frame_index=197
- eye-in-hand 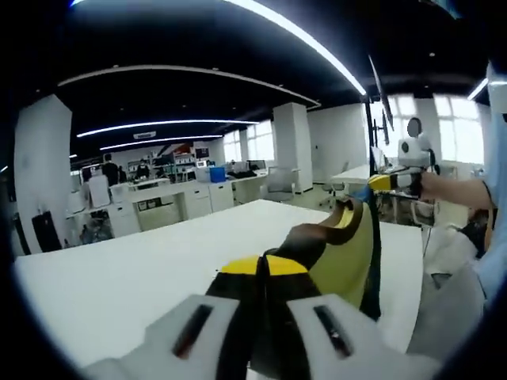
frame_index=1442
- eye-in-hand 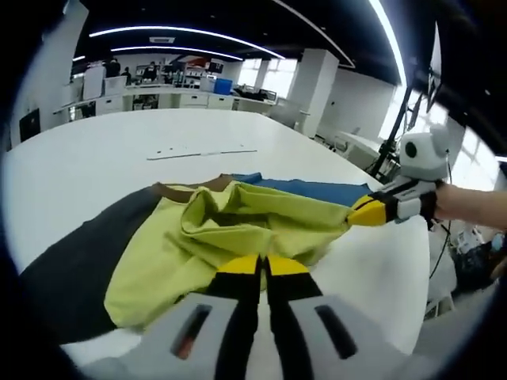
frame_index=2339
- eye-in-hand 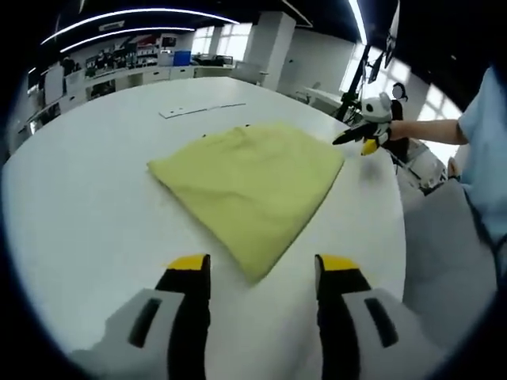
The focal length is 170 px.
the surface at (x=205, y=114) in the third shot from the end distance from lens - 4.54 metres
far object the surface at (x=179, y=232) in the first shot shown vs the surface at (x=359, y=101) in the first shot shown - the surface at (x=359, y=101) in the first shot shown
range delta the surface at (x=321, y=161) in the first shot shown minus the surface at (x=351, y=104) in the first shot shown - 1.05 metres
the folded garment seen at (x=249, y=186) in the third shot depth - 0.22 metres
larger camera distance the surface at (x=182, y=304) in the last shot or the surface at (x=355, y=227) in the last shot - the surface at (x=355, y=227) in the last shot
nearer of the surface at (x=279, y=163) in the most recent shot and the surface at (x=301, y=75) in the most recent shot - the surface at (x=279, y=163) in the most recent shot
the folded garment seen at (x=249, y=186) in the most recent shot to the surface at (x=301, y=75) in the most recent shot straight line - 5.09 metres
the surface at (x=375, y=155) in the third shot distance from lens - 0.51 metres
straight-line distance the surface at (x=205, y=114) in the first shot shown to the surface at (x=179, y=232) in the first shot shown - 4.62 metres
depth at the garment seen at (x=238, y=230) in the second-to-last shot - 0.13 metres
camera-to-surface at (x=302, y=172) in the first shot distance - 4.52 metres
